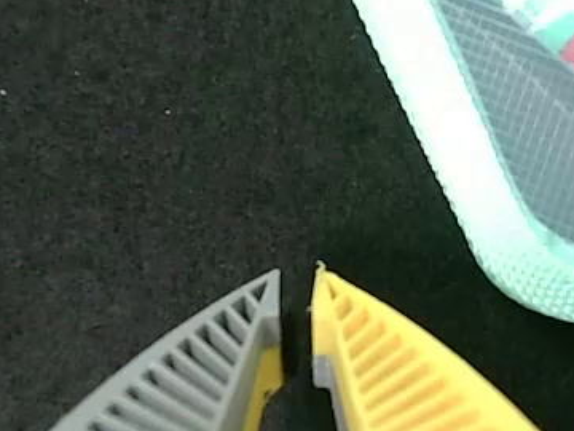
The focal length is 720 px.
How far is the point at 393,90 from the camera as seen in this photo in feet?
0.53

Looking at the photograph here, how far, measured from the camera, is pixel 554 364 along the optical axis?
0.15 metres

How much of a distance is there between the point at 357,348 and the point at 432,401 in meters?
0.02

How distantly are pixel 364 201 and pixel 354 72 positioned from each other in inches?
1.17

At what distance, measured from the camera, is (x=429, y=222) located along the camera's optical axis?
0.517 ft

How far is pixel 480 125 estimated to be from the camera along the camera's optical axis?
0.457 feet

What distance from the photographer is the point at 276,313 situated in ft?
0.42

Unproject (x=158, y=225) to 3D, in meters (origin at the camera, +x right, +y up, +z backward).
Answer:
(-0.030, -0.002, -0.175)

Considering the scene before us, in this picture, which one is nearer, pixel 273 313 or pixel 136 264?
pixel 273 313

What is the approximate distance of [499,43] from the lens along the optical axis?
0.500ft

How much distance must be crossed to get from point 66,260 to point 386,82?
0.09m

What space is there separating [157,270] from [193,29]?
5.8cm

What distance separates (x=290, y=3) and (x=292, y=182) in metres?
0.04

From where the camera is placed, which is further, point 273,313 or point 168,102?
point 168,102

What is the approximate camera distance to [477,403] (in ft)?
0.33

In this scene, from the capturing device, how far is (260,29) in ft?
0.55

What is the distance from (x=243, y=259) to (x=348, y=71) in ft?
0.16

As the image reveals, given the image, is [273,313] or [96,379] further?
[96,379]

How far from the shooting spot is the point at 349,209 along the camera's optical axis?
0.16m

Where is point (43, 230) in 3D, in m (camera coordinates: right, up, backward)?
(-0.059, -0.004, -0.182)

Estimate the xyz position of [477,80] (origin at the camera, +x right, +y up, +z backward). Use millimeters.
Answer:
(41, 29, -153)
